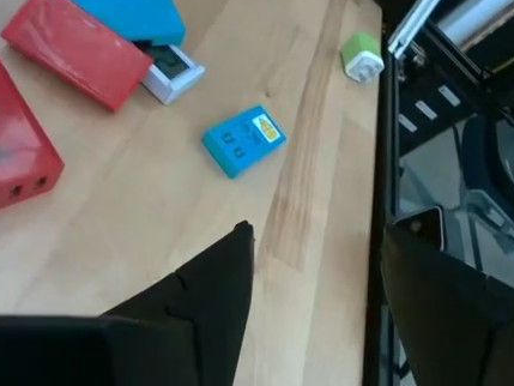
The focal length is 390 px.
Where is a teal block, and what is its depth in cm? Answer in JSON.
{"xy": [242, 140], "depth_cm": 25.0}
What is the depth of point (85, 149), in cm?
19.5
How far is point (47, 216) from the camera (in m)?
0.17
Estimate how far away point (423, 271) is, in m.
0.08
